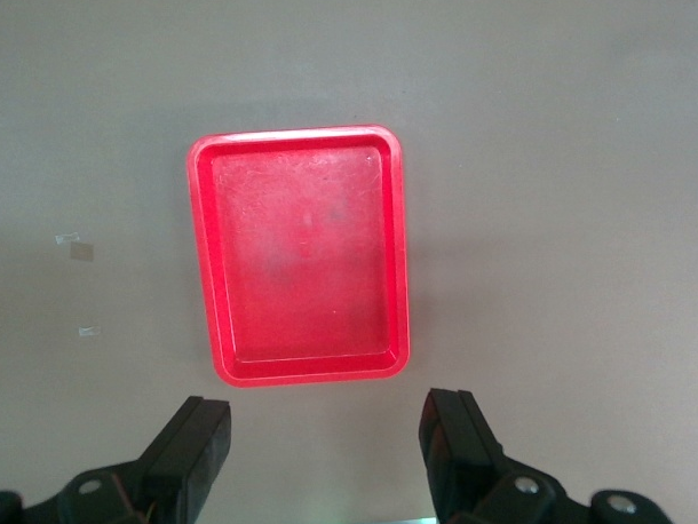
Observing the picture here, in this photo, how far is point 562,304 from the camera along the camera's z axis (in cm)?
61.4

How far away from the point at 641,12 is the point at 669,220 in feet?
0.88

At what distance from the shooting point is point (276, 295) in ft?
1.99

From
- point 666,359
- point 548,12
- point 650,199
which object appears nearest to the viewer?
point 548,12

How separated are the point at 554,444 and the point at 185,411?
633 millimetres

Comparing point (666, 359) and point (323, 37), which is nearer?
point (323, 37)

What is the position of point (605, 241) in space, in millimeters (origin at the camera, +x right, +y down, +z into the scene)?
(352, -28, 596)

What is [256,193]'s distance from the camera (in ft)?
1.90

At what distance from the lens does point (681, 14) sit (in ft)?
1.76

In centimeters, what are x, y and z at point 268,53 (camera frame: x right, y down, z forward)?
(-10.0, -25.8, 54.6)

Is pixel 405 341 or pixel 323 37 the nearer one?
pixel 323 37

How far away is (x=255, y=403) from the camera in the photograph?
64.3 cm

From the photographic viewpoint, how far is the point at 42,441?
0.65 metres

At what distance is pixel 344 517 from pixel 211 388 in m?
0.29

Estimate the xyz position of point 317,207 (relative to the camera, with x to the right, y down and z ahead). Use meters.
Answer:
(-0.041, -0.072, 0.584)

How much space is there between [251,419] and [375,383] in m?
0.19

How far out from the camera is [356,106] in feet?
1.83

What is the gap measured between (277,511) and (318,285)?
0.37m

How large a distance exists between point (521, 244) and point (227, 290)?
403 millimetres

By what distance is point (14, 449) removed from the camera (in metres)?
0.66

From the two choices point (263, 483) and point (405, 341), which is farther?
point (263, 483)

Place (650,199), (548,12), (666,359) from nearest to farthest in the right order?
(548,12) → (650,199) → (666,359)

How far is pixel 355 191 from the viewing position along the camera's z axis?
58.1 centimetres
